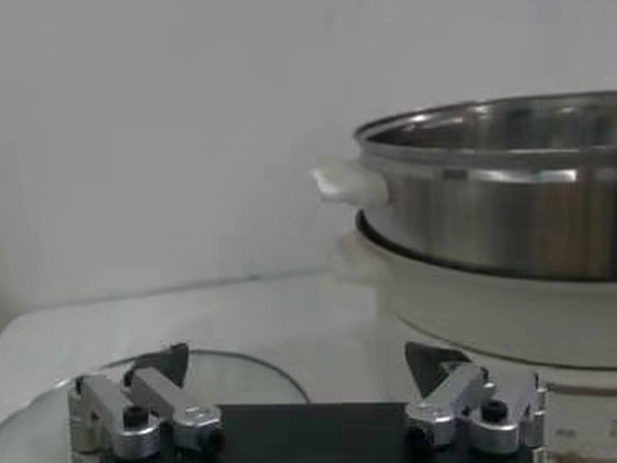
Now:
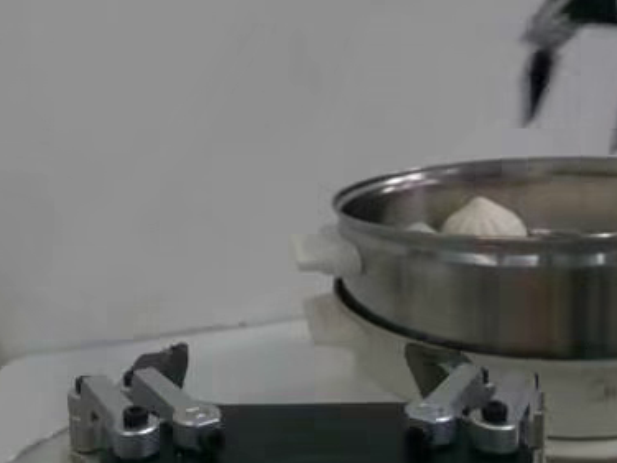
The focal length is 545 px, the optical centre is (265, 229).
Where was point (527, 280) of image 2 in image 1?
[564, 195]
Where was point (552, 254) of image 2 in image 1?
[592, 168]
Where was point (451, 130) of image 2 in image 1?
[470, 76]
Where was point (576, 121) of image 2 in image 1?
[601, 64]
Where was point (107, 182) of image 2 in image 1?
[113, 132]
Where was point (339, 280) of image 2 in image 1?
[362, 216]
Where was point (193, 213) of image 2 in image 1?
[202, 164]
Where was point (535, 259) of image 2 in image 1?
[574, 174]
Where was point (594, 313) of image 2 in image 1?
out of view
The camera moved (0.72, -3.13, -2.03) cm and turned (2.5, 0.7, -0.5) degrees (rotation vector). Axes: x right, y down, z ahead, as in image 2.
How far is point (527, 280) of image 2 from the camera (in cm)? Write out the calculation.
Match in image 1: (564, 195)
Lens distortion: small
Corrected for the turn = (564, 195) rotated by (-2.5, -0.7, 0.5) degrees = (555, 222)
Disparity in y = 222 - 280 = -58 px
Pixels from centre = 222 - 229 = -7 px
Depth = (focal length · move down - pixels from centre · move ahead) / disparity = (545 · (-3.13) - (-7) · (-2.03)) / (-58) = (-1705.85 - 14.21) / (-58) = -1720.06 / (-58) = 29.7 cm
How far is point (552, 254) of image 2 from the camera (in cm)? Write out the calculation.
Match in image 1: (592, 168)
Lens distortion: small
Corrected for the turn = (592, 168) rotated by (-2.5, -0.7, 0.5) degrees = (582, 195)
Disparity in y = 195 - 254 = -59 px
Pixels from centre = 195 - 229 = -34 px
Depth = (focal length · move down - pixels from centre · move ahead) / disparity = (545 · (-3.13) - (-34) · (-2.03)) / (-59) = (-1705.85 - 69.02) / (-59) = -1774.87 / (-59) = 30.1 cm
